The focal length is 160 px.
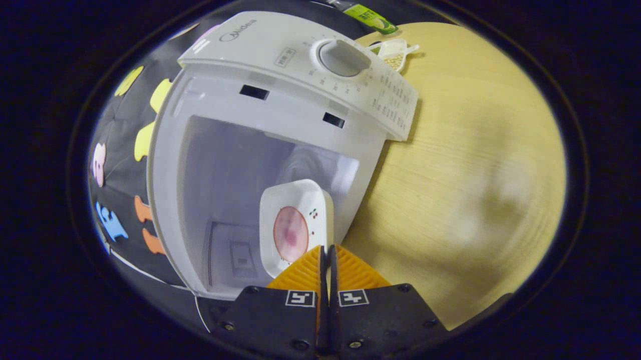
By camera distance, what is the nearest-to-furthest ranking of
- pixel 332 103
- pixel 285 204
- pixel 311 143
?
pixel 332 103, pixel 311 143, pixel 285 204

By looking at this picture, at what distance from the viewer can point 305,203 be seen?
0.570 ft

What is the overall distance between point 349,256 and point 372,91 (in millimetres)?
158

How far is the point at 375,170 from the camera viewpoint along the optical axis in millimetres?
212

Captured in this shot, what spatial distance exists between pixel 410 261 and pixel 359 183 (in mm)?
125

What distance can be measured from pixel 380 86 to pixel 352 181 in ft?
0.399

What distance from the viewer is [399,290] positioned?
58 millimetres

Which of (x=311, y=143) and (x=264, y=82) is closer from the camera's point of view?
(x=264, y=82)

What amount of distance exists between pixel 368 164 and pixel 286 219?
5.06 inches

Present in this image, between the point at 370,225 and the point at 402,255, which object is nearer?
the point at 402,255

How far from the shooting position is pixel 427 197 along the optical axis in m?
0.146

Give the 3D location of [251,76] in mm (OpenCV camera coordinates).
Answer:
(-50, -86, 82)

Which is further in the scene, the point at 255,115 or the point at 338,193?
the point at 338,193

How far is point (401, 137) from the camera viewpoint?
6.07 inches

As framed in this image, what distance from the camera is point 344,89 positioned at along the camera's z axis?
0.325 feet

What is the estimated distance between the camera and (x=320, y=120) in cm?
13.6

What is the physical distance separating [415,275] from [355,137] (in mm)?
190

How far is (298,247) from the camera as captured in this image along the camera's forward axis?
0.579ft

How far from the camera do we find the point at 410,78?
166 millimetres

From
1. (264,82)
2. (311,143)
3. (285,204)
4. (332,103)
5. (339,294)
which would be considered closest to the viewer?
(339,294)

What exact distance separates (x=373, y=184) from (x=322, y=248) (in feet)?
0.405

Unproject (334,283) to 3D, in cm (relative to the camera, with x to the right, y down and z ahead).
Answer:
(0.8, 7.1, 8.2)

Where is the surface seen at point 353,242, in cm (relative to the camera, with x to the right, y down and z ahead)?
(4.7, 9.9, 22.0)
